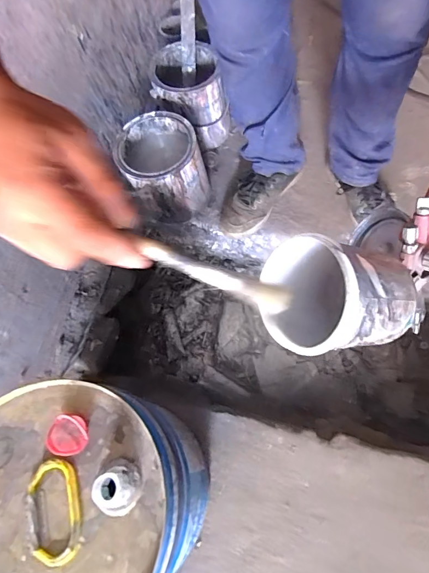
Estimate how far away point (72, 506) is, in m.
0.375
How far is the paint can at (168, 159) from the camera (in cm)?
84.0
